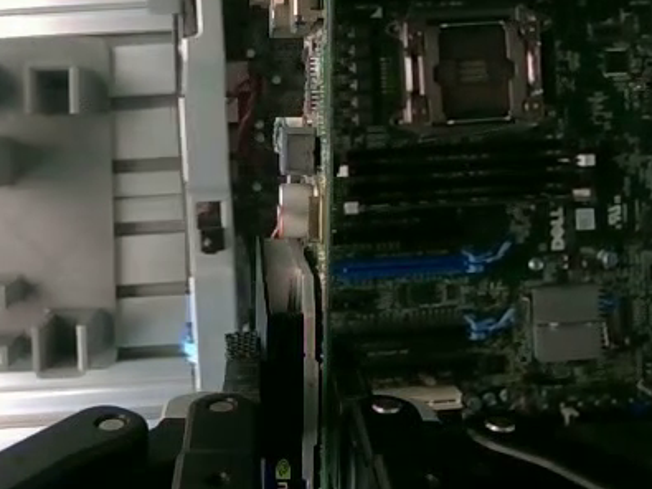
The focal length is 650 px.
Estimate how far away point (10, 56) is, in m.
0.41
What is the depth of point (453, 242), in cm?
39.9
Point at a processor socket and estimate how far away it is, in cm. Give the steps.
Pixel: (471, 60)
Edge pixels: (402, 71), (539, 64)
Apparent span = sqrt((539 - 402)^2 + (71 - 64)^2) = 137 px
True span: about 8.5 cm
Distance = focal length * true span / apparent span = 650 * 8.5 / 137 = 40.3 cm
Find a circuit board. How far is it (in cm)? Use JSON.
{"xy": [507, 190], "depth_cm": 39.8}
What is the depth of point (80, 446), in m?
0.09
